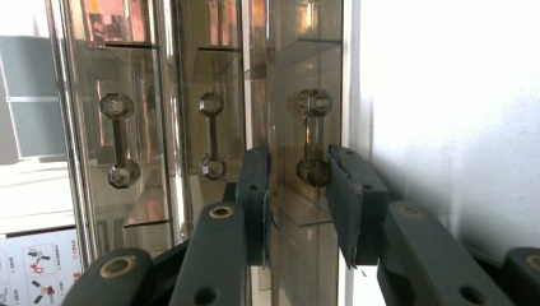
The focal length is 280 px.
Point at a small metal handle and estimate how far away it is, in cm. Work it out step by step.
Pixel: (117, 105)
Edges: (116, 94), (124, 188)
Apparent span = sqrt((124 - 116)^2 + (188 - 94)^2) = 94 px
True span ≈ 3.4 cm
Depth = focal length * true span / apparent span = 280 * 3.4 / 94 = 10.1 cm
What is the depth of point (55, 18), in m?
0.096
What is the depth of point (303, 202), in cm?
9.9
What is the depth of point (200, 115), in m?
0.114
